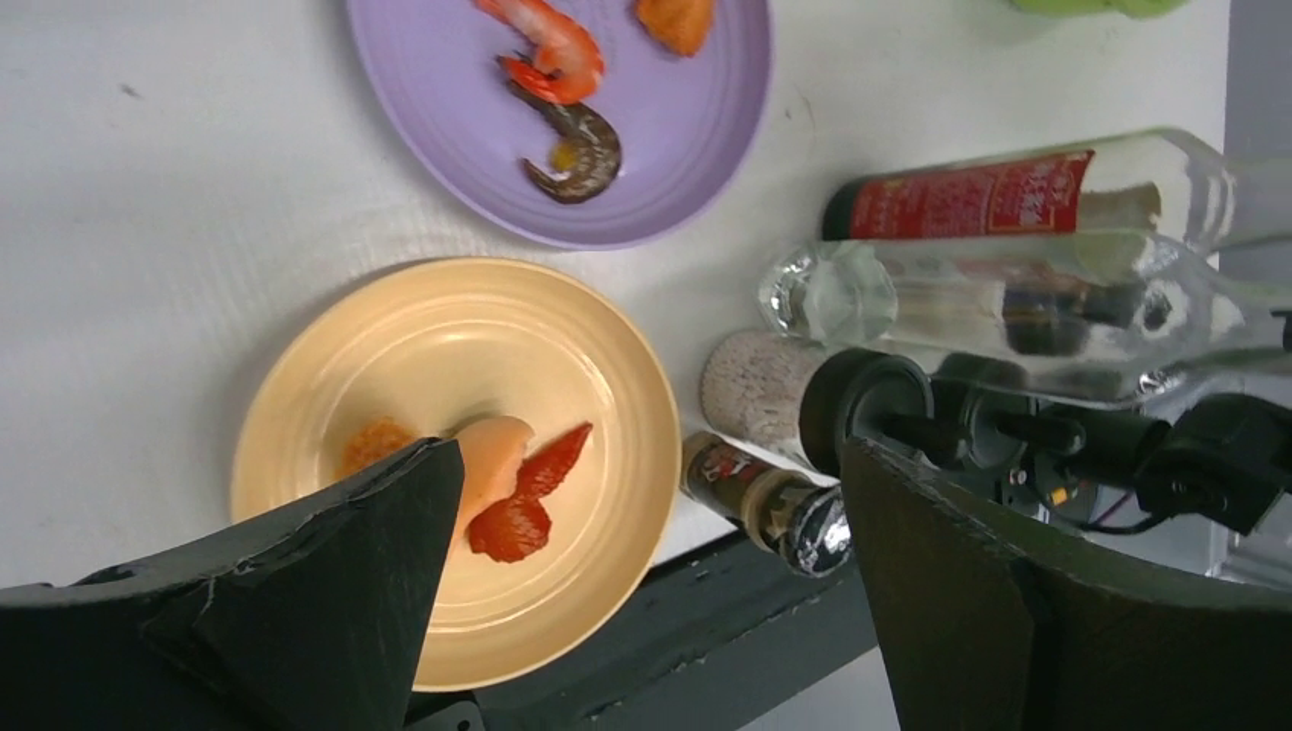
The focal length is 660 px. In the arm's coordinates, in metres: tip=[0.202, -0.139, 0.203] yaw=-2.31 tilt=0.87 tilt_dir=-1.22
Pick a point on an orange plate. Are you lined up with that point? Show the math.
Orange plate: pixel (468, 338)
Spot straight below the gripper: (465, 366)
Error right in the picture ≈ 0.002 m
Error up in the picture ≈ 0.013 m
Picture right, in the arm's axes = (cos(yaw), sin(yaw)) = (cos(-2.31), sin(-2.31)) = (-0.674, -0.739)
Picture up, in the arm's axes = (-sin(yaw), cos(yaw)) = (0.739, -0.674)
Move = error right * picture right + error up * picture up = 0.002 * (-0.674, -0.739) + 0.013 * (0.739, -0.674) = (0.008, -0.010) m
Target = tip + move = (0.202, -0.139) + (0.008, -0.010) = (0.210, -0.149) m
Distance to move = sqrt(0.008^2 + (-0.010)^2) = 0.013 m
Lined up (within 0.02 m)? 0.013 < 0.02, so yes
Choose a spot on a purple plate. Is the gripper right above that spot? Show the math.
Purple plate: pixel (680, 105)
Spot straight below the gripper: (465, 366)
Error right in the picture ≈ 0.113 m
Error up in the picture ≈ 0.129 m
Picture right, in the arm's axes = (cos(yaw), sin(yaw)) = (cos(-2.31), sin(-2.31)) = (-0.674, -0.739)
Picture up, in the arm's axes = (-sin(yaw), cos(yaw)) = (0.739, -0.674)
Move = error right * picture right + error up * picture up = 0.113 * (-0.674, -0.739) + 0.129 * (0.739, -0.674) = (0.019, -0.170) m
Target = tip + move = (0.202, -0.139) + (0.019, -0.170) = (0.221, -0.309) m
Distance to move = sqrt(0.019^2 + (-0.170)^2) = 0.171 m
Lined up (within 0.02 m)? 0.171 >= 0.02, so no
